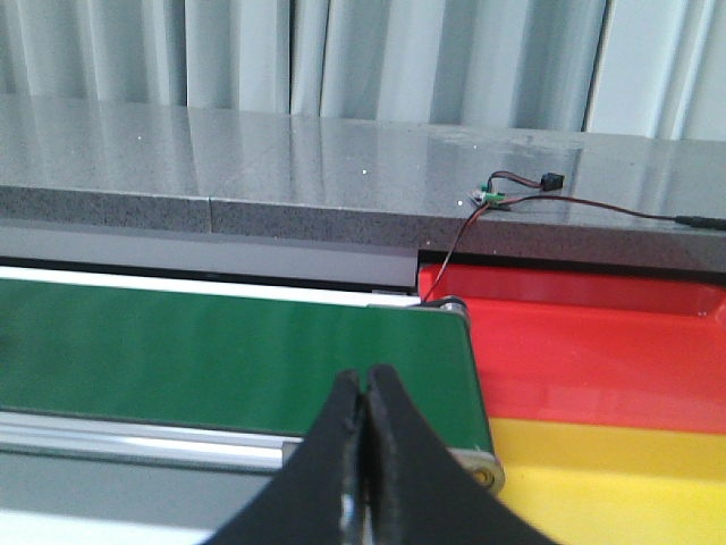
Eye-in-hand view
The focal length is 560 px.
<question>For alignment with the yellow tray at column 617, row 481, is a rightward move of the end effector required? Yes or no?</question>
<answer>yes</answer>
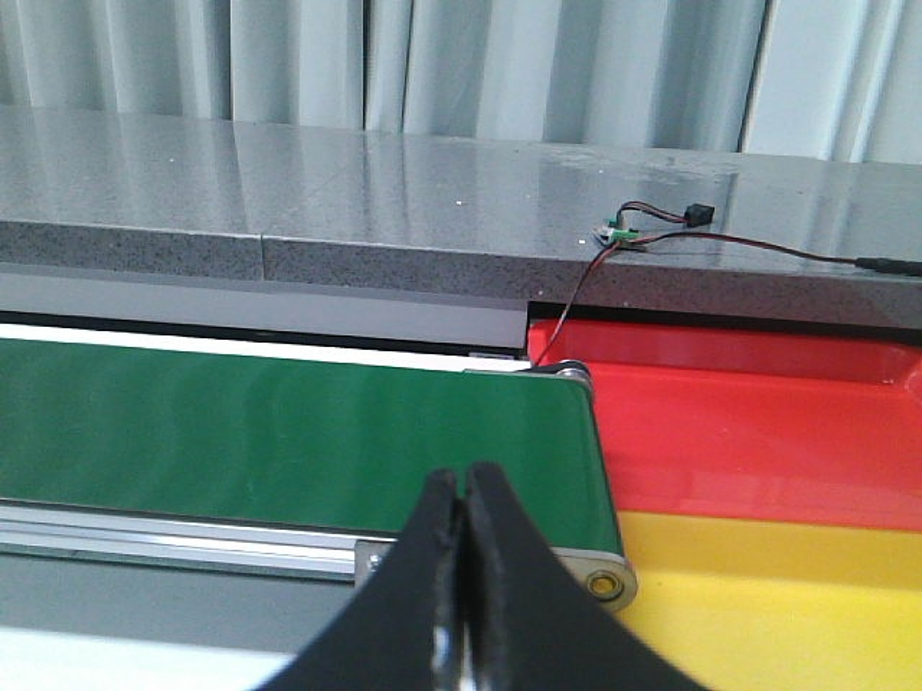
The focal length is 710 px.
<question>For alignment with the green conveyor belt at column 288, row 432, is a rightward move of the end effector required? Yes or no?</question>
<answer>no</answer>
